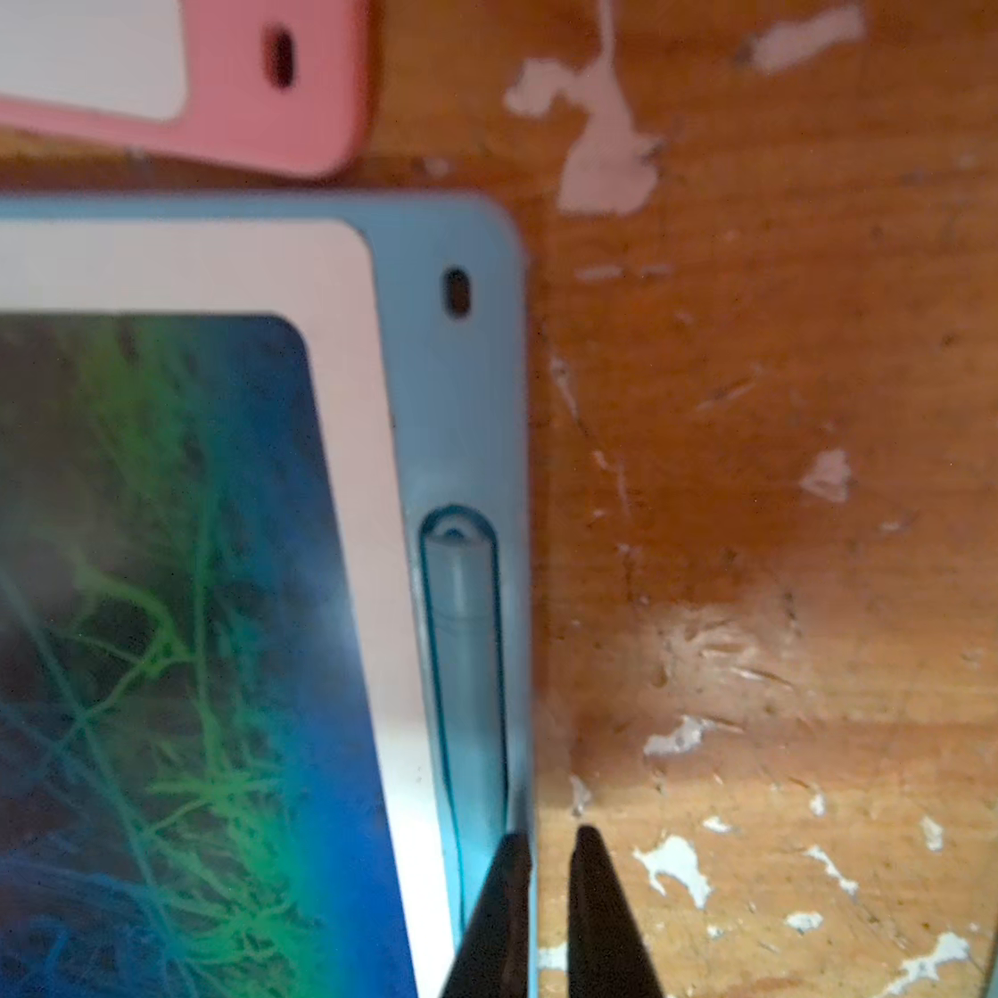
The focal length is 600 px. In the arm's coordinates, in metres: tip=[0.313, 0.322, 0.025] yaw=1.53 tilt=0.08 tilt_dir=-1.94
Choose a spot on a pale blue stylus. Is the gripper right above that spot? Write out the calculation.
Pale blue stylus: pixel (463, 630)
Where the gripper would land: (563, 816)
Gap right in the image ~ -0.014 m
Gap up in the image ~ 0.038 m
Image right, in the arm's axes = (cos(yaw), sin(yaw)) = (cos(1.53), sin(1.53)) = (0.041, 0.999)
Image up, in the arm's axes = (-sin(yaw), cos(yaw)) = (-0.999, 0.041)
Move = gap right * image right + gap up * image up = -0.014 * (0.041, 0.999) + 0.038 * (-0.999, 0.041) = (-0.039, -0.012) m
Target = tip + move = (0.313, 0.322) + (-0.039, -0.012) = (0.274, 0.310) m
Distance to move = sqrt((-0.039)**2 + (-0.012)**2) = 0.041 m
Lined up (within 0.02 m)? 0.041 >= 0.02, so no
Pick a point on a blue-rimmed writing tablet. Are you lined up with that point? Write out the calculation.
Blue-rimmed writing tablet: pixel (40, 603)
Where the gripper would land: (563, 816)
Gap right in the image ~ -0.075 m
Gap up in the image ~ 0.041 m
Image right, in the arm's axes = (cos(yaw), sin(yaw)) = (cos(1.53), sin(1.53)) = (0.041, 0.999)
Image up, in the arm's axes = (-sin(yaw), cos(yaw)) = (-0.999, 0.041)
Move = gap right * image right + gap up * image up = -0.075 * (0.041, 0.999) + 0.041 * (-0.999, 0.041) = (-0.044, -0.073) m
Target = tip + move = (0.313, 0.322) + (-0.044, -0.073) = (0.269, 0.249) m
Distance to move = sqrt((-0.044)**2 + (-0.073)**2) = 0.085 m
Lined up (within 0.02 m)? 0.085 >= 0.02, so no
